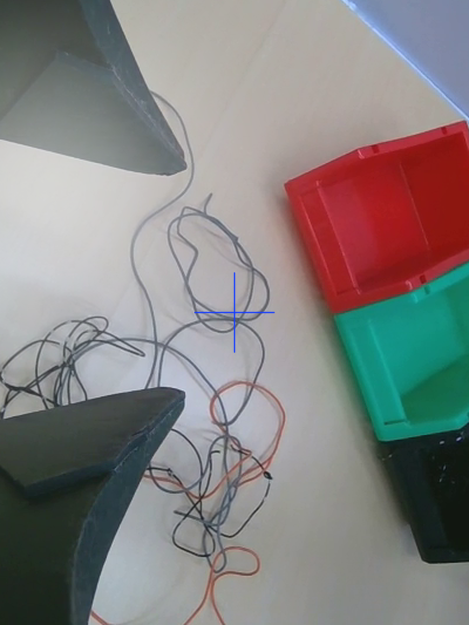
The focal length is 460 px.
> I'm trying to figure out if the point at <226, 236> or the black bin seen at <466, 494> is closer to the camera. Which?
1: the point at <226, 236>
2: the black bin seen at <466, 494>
1
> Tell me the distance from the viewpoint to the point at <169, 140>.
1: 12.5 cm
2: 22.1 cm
1
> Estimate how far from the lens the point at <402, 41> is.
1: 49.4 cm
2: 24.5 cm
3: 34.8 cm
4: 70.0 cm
1
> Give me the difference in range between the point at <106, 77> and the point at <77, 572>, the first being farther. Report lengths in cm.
2.1 cm
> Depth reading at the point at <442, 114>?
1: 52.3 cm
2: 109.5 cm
1
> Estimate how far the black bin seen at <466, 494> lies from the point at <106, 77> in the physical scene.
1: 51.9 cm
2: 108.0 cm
1
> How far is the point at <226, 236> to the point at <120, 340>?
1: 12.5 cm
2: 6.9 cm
1
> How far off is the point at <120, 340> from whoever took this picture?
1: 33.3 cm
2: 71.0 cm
1
